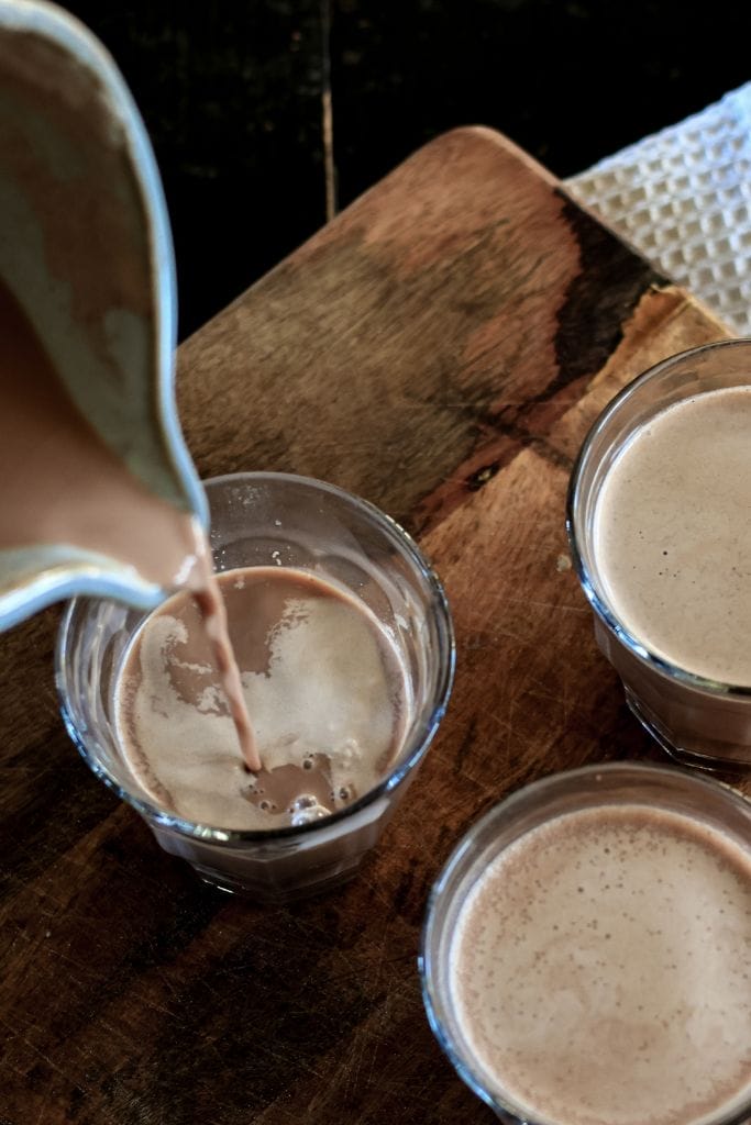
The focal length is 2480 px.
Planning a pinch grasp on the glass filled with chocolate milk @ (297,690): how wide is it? 86 millimetres
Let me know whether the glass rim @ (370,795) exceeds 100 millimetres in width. Nope
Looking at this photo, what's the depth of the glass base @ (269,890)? 551 millimetres
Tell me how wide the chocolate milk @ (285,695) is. 67 millimetres
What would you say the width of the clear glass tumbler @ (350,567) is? 86 millimetres
